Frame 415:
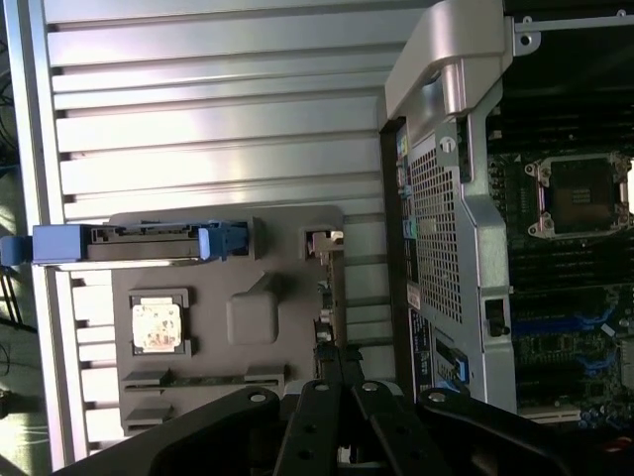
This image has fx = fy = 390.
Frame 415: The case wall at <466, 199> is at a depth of 21.8 cm.
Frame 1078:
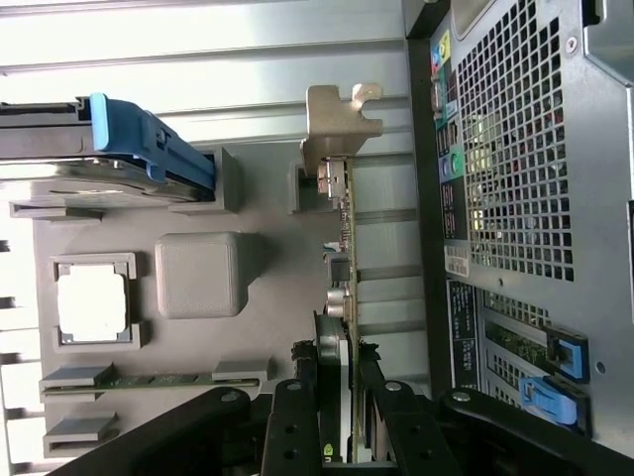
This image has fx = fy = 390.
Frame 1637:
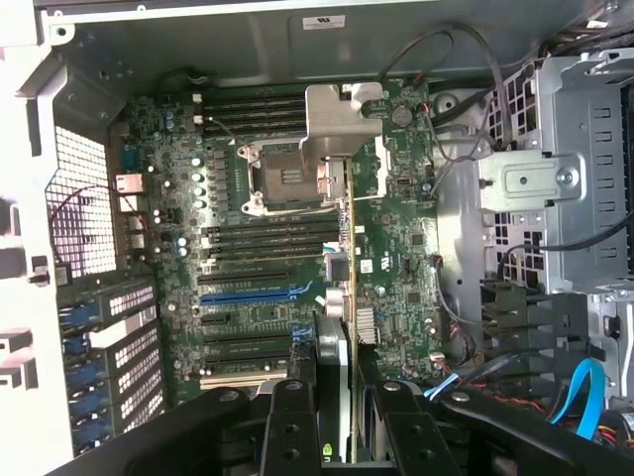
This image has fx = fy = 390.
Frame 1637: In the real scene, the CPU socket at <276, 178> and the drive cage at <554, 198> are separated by 24.5 cm, point to point.
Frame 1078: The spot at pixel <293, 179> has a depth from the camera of 23.2 cm.
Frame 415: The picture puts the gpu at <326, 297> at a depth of 30.2 cm.
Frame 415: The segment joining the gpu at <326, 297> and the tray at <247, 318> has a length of 8.7 cm.
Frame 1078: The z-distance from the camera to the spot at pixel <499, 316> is 22.5 cm.
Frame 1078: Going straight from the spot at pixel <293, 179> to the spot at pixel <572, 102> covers 14.4 cm.
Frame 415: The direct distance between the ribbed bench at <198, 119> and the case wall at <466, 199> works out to 26.4 cm.
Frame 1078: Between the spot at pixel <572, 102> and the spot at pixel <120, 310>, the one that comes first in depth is the spot at pixel <572, 102>.
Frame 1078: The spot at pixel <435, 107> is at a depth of 24.1 cm.
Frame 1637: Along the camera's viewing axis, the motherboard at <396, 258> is 39.4 cm out.
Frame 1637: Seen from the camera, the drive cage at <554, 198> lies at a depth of 31.5 cm.
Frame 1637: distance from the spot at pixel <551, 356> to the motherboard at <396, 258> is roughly 15.6 cm
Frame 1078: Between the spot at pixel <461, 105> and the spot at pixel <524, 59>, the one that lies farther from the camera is the spot at pixel <461, 105>.
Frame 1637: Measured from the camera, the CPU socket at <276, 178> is 38.5 cm away.
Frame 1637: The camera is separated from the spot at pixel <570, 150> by 31.4 cm.
